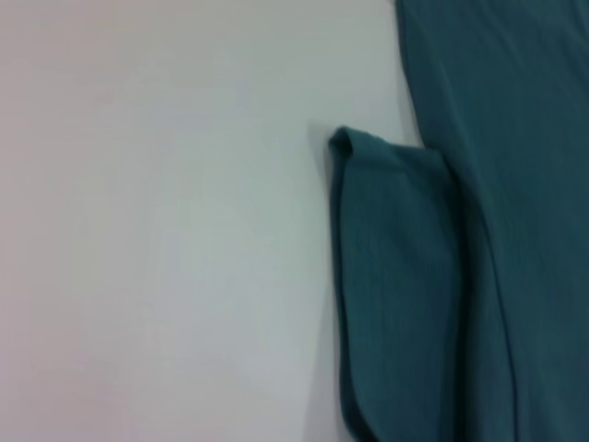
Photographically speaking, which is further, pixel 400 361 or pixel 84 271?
pixel 400 361

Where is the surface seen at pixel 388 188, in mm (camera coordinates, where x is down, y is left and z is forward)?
(-17, -46, 258)

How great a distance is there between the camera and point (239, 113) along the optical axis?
0.25 m

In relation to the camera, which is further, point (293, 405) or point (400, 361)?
point (400, 361)

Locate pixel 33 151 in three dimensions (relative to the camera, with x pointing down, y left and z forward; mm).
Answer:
(-26, 92, 204)

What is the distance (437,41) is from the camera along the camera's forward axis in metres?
0.34

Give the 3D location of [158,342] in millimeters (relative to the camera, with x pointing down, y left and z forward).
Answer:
(39, 44, 189)

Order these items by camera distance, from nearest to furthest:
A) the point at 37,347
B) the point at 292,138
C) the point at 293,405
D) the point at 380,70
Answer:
the point at 37,347 < the point at 293,405 < the point at 292,138 < the point at 380,70

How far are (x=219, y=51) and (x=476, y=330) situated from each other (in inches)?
6.77

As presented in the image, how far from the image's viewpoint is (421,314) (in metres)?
0.24

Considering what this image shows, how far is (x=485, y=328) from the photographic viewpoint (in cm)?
24.1

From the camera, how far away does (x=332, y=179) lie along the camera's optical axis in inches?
10.16

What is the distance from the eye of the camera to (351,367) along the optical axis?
0.21 meters

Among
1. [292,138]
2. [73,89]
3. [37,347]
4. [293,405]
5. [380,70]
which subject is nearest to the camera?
[37,347]

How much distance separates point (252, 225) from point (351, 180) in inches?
2.09

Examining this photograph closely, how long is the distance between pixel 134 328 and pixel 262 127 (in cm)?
11.1

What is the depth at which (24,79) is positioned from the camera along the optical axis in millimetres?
217

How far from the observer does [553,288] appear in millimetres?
280

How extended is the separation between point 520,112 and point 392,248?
0.16 meters

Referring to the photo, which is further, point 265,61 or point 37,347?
point 265,61

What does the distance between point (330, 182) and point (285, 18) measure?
0.335ft

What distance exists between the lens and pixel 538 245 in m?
0.29

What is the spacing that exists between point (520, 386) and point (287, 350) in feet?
0.34
